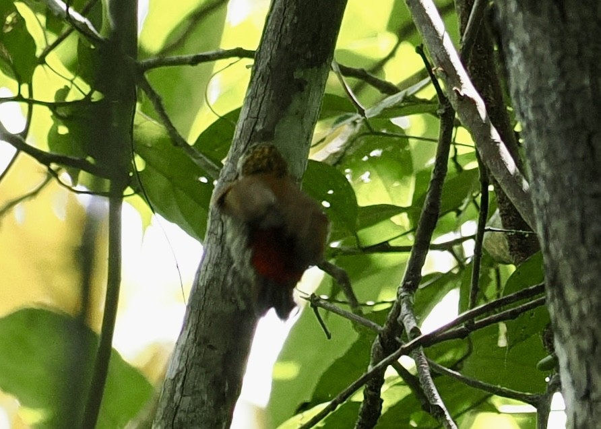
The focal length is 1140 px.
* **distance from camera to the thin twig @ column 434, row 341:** 94.9 cm
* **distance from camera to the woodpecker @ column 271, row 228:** 86.9 cm
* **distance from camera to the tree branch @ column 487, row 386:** 102.3 cm
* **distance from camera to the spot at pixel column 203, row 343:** 103.8 cm
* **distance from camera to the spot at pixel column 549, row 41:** 72.1 cm
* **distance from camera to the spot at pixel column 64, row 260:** 68.9 cm
